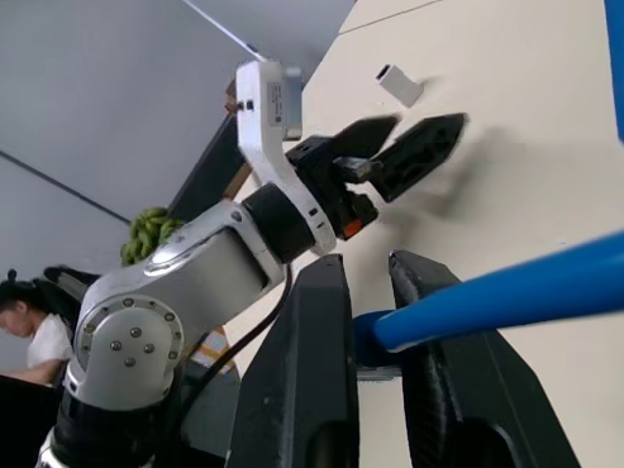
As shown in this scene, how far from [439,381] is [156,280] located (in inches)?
8.22

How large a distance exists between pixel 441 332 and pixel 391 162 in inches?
9.22

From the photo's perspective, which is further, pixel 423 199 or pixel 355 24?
pixel 355 24

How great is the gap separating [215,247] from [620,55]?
192 millimetres

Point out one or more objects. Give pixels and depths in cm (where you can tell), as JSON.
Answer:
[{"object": "coupler", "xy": [400, 84], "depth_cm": 38.2}, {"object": "blue cable", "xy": [549, 280]}, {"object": "person", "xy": [12, 306]}]

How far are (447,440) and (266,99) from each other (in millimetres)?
225

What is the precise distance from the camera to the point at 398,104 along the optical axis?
1.353 feet

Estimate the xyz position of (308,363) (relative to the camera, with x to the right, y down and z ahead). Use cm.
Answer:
(0.0, 1.7, 6.4)

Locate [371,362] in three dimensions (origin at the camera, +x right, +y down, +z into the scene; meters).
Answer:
(0.010, 0.021, 0.082)

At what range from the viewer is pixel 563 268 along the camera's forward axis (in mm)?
43

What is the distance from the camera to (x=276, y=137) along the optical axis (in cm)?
26.6

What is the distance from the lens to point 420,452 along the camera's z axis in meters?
0.070

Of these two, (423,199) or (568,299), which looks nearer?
(568,299)

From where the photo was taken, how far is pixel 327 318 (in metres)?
0.071

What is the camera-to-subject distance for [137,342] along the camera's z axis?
0.828ft

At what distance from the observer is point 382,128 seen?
31.9cm

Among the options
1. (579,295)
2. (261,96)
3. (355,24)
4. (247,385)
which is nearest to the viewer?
(579,295)

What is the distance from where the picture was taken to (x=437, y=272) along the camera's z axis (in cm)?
8.5
